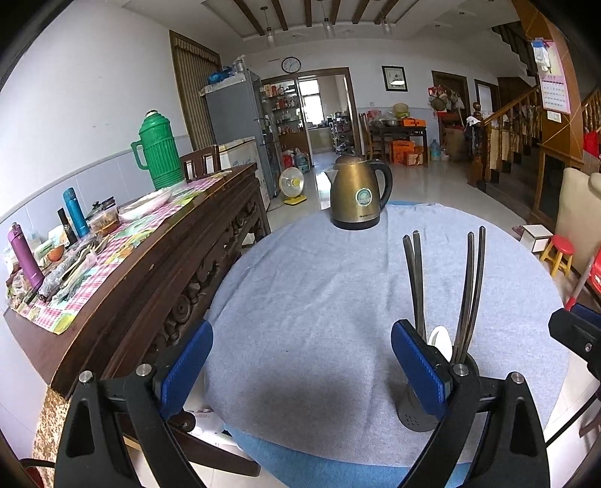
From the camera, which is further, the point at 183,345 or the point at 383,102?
the point at 383,102

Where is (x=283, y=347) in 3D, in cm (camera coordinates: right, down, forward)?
(-2.8, 15.1, 36.7)

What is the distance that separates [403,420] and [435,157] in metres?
4.958

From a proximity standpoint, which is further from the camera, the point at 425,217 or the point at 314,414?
the point at 425,217

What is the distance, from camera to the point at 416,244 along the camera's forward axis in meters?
0.177

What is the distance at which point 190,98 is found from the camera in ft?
6.374

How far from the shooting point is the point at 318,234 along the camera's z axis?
68.4 cm

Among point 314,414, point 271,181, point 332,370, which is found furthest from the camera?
point 271,181

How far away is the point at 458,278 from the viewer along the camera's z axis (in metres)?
0.410

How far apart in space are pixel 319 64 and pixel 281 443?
491.4cm

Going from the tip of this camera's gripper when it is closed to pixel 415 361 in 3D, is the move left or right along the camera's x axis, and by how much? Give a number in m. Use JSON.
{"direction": "right", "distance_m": 0.048}

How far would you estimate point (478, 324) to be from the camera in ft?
1.001

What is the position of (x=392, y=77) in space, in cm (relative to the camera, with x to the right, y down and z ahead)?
(181.0, -351.6, 319.7)

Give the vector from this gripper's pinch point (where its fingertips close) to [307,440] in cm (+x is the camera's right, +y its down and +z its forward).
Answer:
(1.0, 19.7, 9.6)

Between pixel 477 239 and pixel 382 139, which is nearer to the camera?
pixel 477 239

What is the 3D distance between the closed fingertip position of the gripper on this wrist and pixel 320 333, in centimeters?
26.9

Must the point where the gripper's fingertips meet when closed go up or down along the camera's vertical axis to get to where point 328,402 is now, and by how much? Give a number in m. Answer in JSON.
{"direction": "down", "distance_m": 0.164}

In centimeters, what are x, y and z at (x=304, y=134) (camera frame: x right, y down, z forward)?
(9.9, -241.9, 405.9)

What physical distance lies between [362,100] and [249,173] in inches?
161.37

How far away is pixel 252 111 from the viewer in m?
2.362

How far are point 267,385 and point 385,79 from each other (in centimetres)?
499.7

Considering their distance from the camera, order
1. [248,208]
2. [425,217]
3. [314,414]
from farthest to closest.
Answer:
[248,208] → [425,217] → [314,414]

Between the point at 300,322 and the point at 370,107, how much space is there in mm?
4629

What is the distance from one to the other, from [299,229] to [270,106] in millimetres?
3912

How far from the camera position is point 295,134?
4.048 metres

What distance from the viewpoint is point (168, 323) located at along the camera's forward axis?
366 mm

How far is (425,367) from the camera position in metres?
0.072
